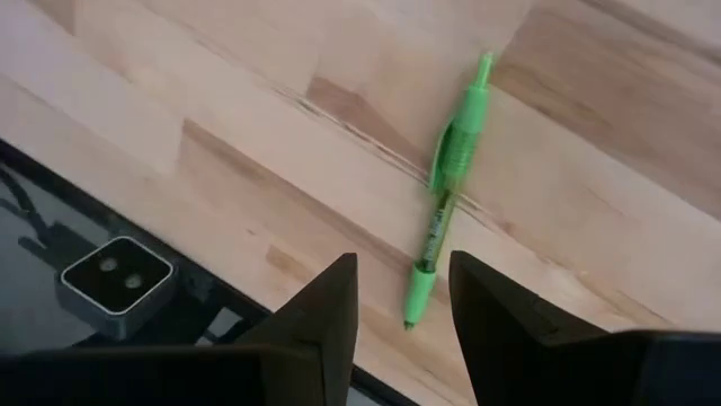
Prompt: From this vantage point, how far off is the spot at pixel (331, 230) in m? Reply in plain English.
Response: I'd say 0.192 m.

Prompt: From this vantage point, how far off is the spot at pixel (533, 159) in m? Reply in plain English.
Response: I'd say 0.145 m.

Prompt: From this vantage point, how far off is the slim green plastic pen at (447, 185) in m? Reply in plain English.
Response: I'd say 0.155 m.

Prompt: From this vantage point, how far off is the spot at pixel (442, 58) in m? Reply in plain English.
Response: I'd say 0.139 m.

